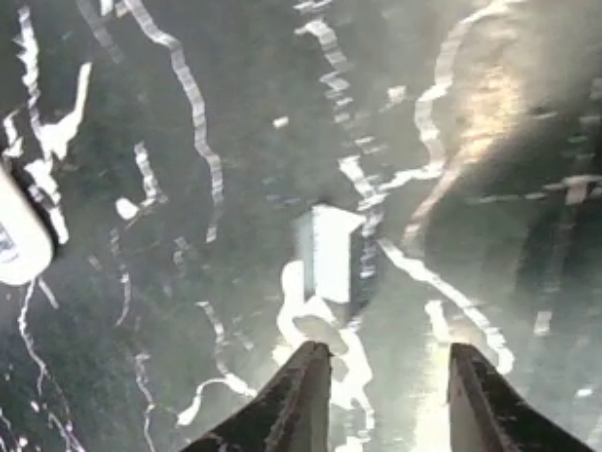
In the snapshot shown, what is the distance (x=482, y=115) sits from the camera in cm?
13.7

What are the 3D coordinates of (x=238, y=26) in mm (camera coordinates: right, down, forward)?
(-12, -40, 159)

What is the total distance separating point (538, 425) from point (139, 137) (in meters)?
0.129

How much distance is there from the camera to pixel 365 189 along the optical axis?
0.160 metres

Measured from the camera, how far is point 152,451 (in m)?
0.271

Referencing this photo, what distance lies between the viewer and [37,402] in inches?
11.92

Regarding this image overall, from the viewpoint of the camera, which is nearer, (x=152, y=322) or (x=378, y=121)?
(x=378, y=121)

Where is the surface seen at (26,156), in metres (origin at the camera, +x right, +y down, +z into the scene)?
(-0.076, -0.019, 0.225)

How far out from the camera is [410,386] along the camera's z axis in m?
0.182

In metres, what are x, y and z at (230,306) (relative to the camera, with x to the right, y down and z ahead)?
(-0.018, 0.022, 0.206)

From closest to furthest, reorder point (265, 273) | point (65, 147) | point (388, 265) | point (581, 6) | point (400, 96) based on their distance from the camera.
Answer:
point (581, 6)
point (400, 96)
point (388, 265)
point (265, 273)
point (65, 147)

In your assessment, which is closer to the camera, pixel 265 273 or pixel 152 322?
pixel 265 273

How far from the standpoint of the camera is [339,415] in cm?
20.2

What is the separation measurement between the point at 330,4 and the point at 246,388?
0.118 metres

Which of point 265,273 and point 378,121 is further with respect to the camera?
point 265,273

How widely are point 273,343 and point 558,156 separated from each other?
99mm

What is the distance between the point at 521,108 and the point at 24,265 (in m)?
0.162

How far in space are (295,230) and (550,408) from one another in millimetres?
70

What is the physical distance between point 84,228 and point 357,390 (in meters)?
0.091

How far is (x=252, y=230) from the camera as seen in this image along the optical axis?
0.186m

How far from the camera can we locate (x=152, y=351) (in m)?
0.238

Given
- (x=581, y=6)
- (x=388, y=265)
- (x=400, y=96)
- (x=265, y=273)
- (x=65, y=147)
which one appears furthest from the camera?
(x=65, y=147)

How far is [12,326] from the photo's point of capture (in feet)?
0.923
